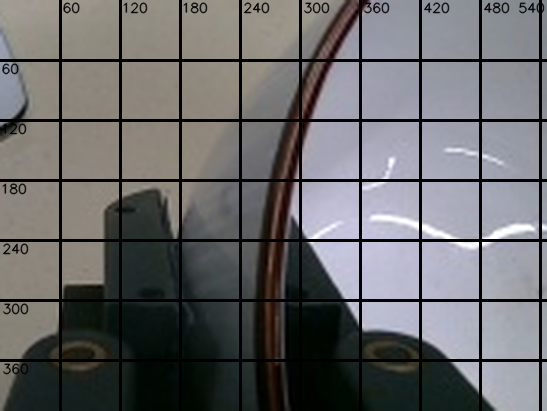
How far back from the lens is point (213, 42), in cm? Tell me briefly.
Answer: 16.7cm or so.
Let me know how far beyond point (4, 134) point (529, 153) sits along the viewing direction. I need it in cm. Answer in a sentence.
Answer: Point (529, 153) is 3.9cm farther back.
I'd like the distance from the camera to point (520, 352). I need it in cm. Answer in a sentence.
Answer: I'd estimate 17.2cm.
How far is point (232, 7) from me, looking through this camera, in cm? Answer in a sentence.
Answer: Its depth is about 17.4cm.
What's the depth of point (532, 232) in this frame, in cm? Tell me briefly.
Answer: 17.5cm or so.
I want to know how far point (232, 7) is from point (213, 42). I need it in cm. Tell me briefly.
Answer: Just about 1.3cm.
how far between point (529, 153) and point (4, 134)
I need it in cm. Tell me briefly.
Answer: Somewhere around 11.5cm.
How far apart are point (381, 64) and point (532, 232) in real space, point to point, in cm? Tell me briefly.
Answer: About 6.2cm, straight-line.
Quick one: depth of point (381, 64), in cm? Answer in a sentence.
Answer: The depth is 13.9cm.
